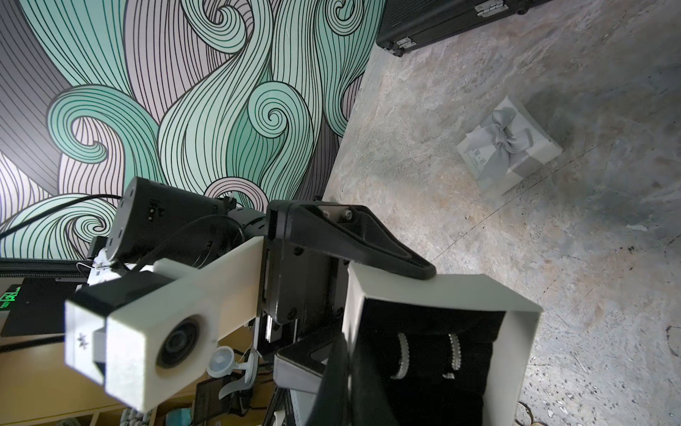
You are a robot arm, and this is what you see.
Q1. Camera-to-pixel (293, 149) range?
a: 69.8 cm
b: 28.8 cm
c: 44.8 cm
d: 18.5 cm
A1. a

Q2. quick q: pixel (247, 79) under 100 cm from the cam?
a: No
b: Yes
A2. b

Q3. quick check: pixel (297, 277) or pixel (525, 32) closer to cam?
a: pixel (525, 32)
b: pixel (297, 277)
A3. b

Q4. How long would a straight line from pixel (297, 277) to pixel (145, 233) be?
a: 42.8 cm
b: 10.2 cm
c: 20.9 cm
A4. b

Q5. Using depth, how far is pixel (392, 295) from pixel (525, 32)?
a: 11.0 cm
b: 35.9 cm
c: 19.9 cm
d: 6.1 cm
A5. b

